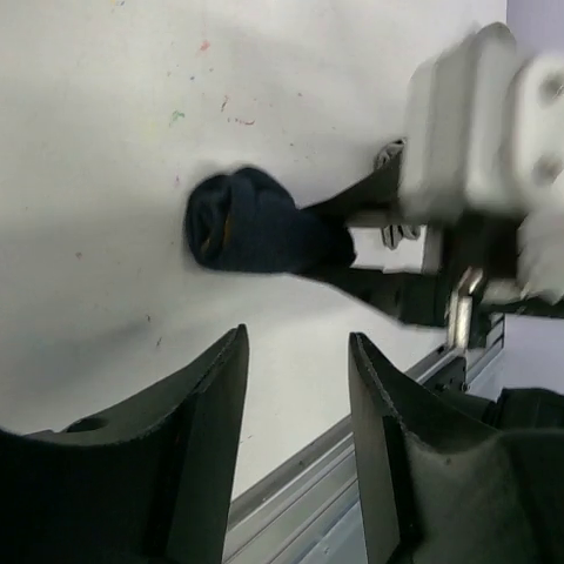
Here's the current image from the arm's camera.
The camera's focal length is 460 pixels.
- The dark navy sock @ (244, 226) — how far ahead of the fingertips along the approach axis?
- 69 millimeters
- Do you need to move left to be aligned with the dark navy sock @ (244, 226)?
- yes
